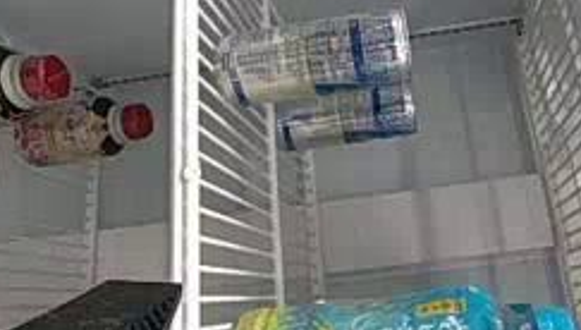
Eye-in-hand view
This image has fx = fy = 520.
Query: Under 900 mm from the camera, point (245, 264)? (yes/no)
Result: Yes
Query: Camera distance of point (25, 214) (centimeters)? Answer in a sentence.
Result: From the viewpoint of this photo, point (25, 214) is 64.6 cm away.
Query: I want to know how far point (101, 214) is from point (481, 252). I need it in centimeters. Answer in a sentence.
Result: distance from point (101, 214) to point (481, 252) is roughly 47.5 cm
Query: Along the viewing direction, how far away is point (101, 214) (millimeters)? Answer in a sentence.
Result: The depth of point (101, 214) is 711 mm.
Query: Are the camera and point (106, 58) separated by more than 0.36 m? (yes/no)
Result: Yes
